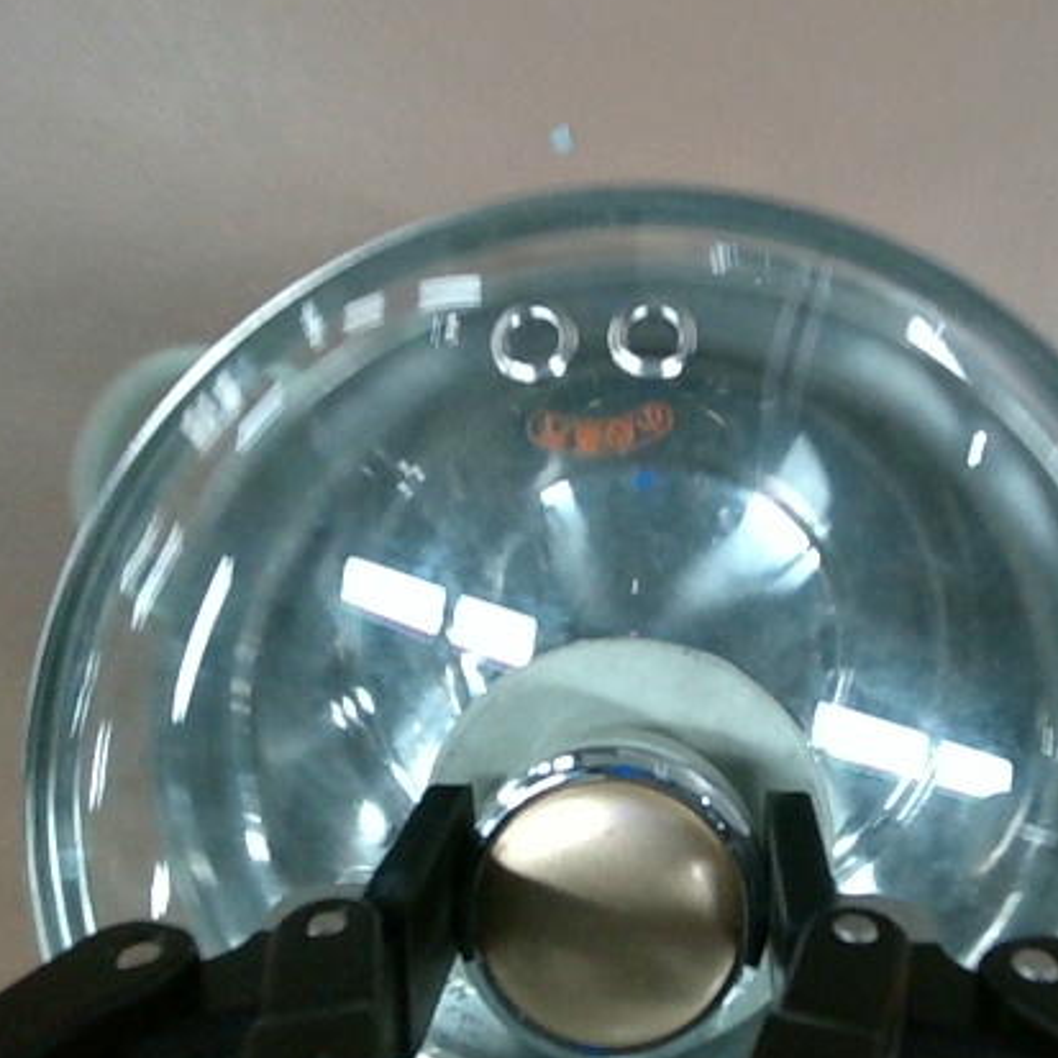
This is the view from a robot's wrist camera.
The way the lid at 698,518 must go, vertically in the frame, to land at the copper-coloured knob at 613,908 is down.
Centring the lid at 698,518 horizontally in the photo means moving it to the left.
